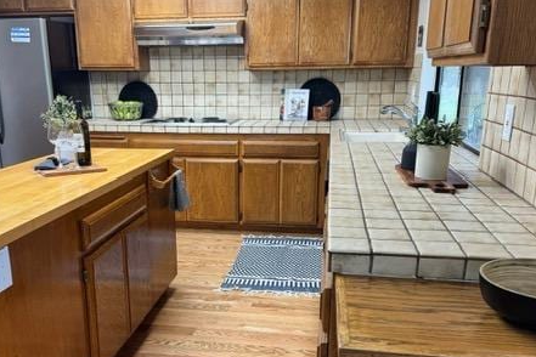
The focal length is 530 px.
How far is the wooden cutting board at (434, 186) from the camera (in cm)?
200.0
